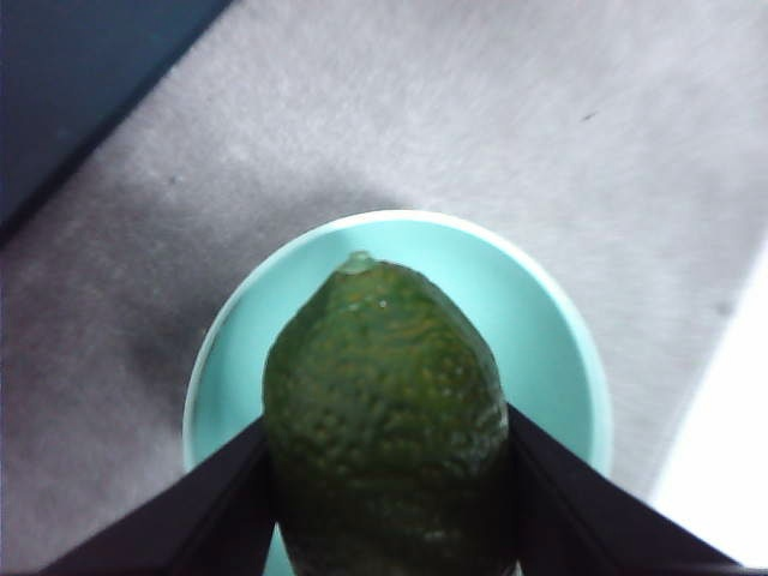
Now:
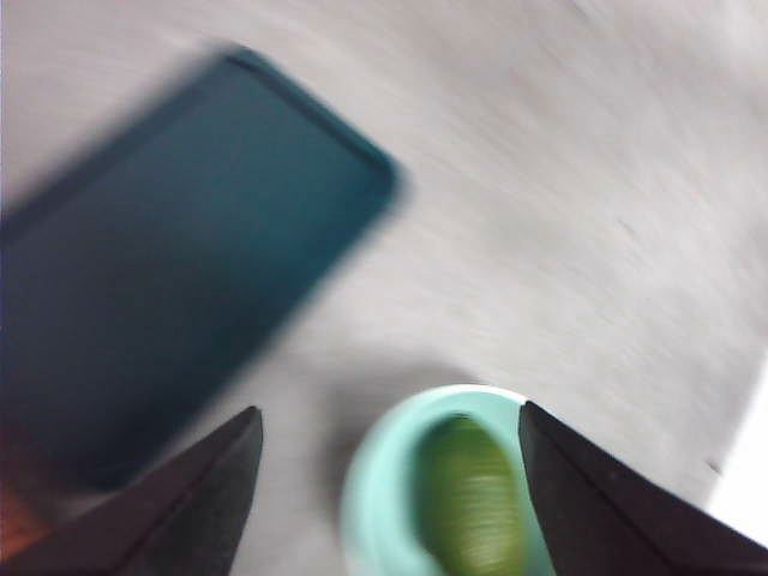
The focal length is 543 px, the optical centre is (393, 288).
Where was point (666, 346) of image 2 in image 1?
[668, 155]
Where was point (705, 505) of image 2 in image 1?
[707, 358]
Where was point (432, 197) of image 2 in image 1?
out of view
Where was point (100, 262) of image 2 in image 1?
out of view
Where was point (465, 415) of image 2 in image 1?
[391, 261]
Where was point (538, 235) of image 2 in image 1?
out of view
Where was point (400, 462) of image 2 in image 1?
hidden
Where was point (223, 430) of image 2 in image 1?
on the gripper
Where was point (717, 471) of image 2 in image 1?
[723, 314]
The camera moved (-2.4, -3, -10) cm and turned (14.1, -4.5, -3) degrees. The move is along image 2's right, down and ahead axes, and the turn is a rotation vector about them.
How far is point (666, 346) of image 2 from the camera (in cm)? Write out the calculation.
Same point in image 1: (668, 155)
Lens distortion: small
Corrected for the turn = (668, 155) rotated by (-14.1, 4.5, 3) degrees = (719, 304)
Shift in x = 719 − 666 = 53 px
Pixels from centre = 719 − 393 = 326 px
Depth = (focal length × move right − pixels from centre × move ahead) ÷ shift = (543 × (-2.4) − 326 × (-10)) ÷ 53 = (-1303.2 − (-3260)) ÷ 53 = 1956.8 ÷ 53 = 36.9 cm
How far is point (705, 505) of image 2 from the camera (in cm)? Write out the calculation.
Same point in image 1: (707, 358)
Lens distortion: small
Corrected for the turn = (707, 358) rotated by (-14.1, 4.5, 3) degrees = (784, 529)
Shift in x = 784 − 705 = 79 px
Pixels from centre = 784 − 393 = 391 px
Depth = (focal length × move right − pixels from centre × move ahead) ÷ shift = (543 × (-2.4) − 391 × (-10)) ÷ 79 = (-1303.2 − (-3910)) ÷ 79 = 2606.8 ÷ 79 = 33.0 cm
